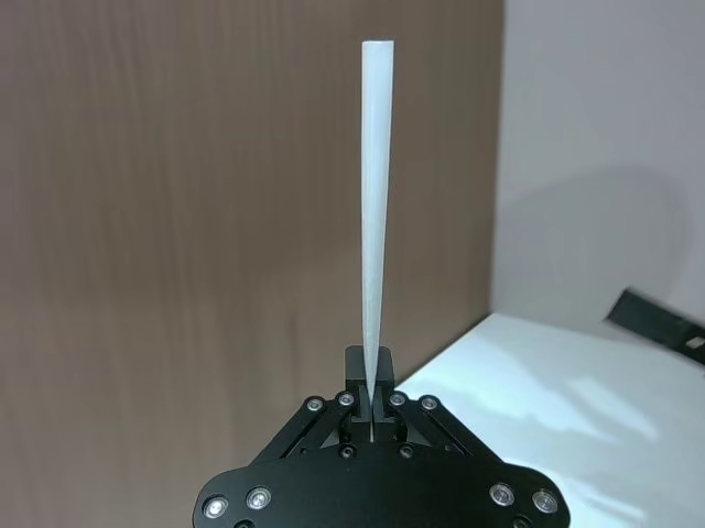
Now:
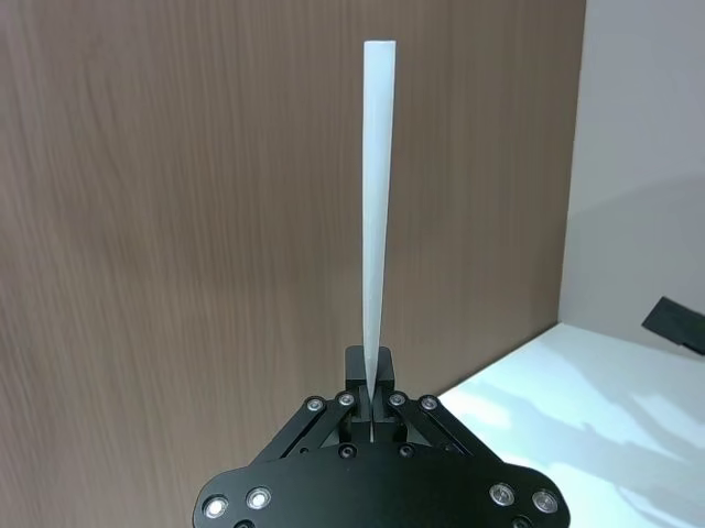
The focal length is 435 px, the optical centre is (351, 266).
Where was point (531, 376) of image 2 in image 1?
[472, 369]
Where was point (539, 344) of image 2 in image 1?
[475, 336]
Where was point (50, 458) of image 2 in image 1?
out of view
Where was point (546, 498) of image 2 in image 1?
on the gripper
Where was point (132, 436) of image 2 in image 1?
out of view
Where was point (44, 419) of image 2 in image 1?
out of view
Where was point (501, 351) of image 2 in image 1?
[441, 345]
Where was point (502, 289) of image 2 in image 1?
[442, 282]
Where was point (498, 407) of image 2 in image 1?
hidden
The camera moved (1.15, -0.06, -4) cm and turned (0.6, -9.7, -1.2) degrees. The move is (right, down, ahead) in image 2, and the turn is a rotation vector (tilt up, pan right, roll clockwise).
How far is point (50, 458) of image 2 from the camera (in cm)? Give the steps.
Same point in image 1: out of view, so can't triangulate
Depth: about 27.6 cm
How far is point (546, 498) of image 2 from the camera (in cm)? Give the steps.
Same point in image 1: it moves with the camera, so can't triangulate
Depth: about 10.3 cm
